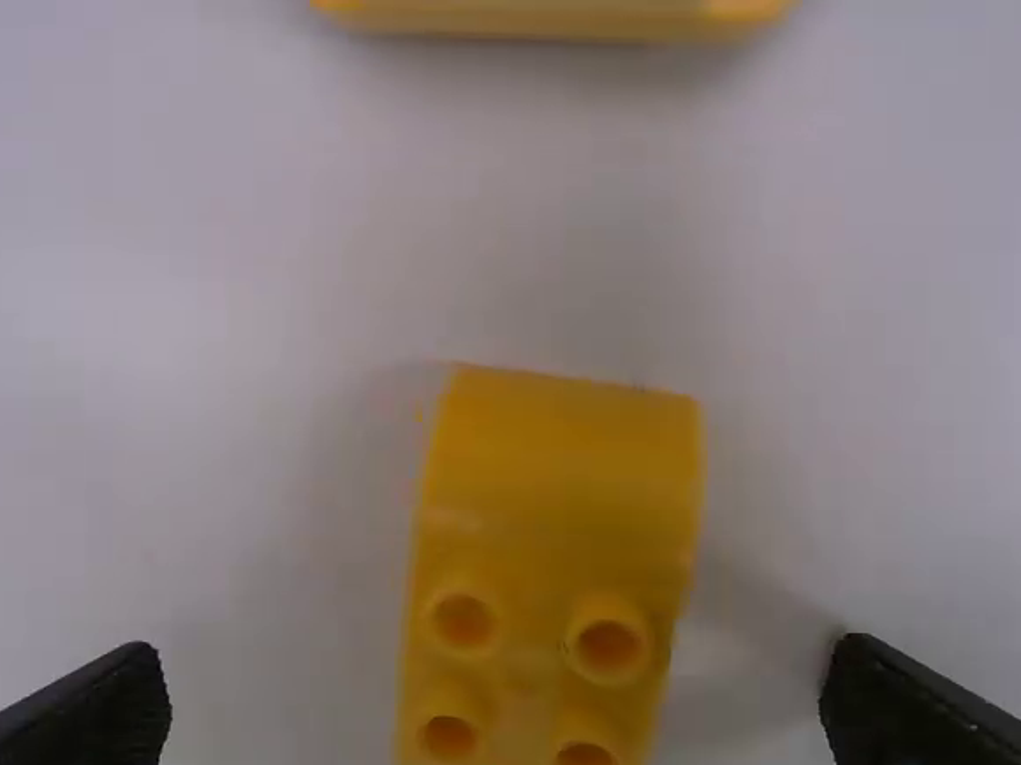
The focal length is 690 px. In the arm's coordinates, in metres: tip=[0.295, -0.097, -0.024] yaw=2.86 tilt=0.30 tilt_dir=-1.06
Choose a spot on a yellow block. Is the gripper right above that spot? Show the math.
Yellow block: pixel (553, 590)
Where the gripper would land: (497, 677)
Error right in the picture ≈ 0.009 m
Error up in the picture ≈ 0.021 m
Picture right, in the arm's axes = (cos(yaw), sin(yaw)) = (cos(2.86), sin(2.86)) = (-0.961, 0.278)
Picture up, in the arm's axes = (-sin(yaw), cos(yaw)) = (-0.278, -0.961)
Move = error right × picture right + error up × picture up = 0.009 × (-0.961, 0.278) + 0.021 × (-0.278, -0.961) = (-0.014, -0.018) m
Goal = tip + move = (0.295, -0.097) + (-0.014, -0.018) = (0.281, -0.115) m
Distance to move = √((-0.014)² + (-0.018)²) = 0.023 m
Lined up (within 0.02 m)? 0.023 ≥ 0.02, so no
